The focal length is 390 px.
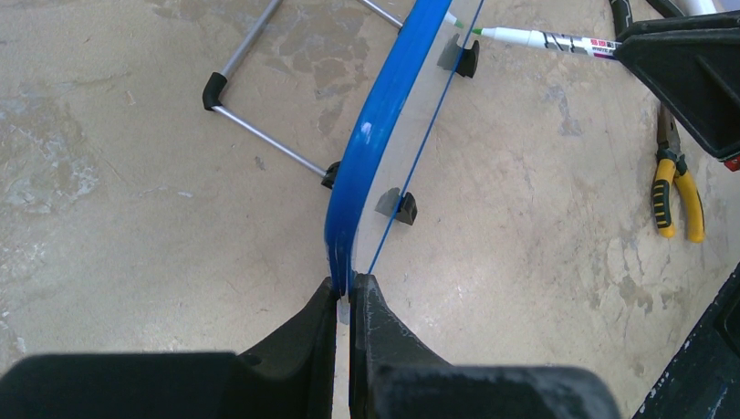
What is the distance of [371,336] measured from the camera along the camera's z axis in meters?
0.090

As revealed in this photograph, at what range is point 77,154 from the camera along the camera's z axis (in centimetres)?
24.4

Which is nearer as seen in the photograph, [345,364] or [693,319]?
[345,364]

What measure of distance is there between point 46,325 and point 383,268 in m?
0.211

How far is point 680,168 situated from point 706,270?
0.116 meters

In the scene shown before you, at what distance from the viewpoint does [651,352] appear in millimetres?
371

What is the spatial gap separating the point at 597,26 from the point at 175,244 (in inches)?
18.48

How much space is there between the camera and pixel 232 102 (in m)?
0.281

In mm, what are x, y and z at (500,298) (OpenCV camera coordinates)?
(109, 74, 326)

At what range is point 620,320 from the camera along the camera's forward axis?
0.365m

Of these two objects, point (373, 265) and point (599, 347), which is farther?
point (599, 347)

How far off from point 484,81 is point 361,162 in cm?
30.6

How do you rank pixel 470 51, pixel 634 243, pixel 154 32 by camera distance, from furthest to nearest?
pixel 634 243 → pixel 470 51 → pixel 154 32

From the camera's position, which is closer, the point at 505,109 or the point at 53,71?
the point at 53,71

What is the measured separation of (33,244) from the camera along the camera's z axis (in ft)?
0.748

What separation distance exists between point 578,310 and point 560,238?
0.220ft

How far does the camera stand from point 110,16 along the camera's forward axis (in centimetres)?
26.5

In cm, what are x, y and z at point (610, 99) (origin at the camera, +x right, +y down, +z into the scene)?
(25.6, -11.7, 41.3)

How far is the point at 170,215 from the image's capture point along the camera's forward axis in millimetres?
255

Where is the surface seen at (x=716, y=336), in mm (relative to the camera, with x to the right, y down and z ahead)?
(362, 132, 399)

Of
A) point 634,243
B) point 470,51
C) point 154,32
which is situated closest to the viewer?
point 154,32

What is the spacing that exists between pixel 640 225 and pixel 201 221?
41.1 cm

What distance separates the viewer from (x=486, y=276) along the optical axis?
1.066 ft
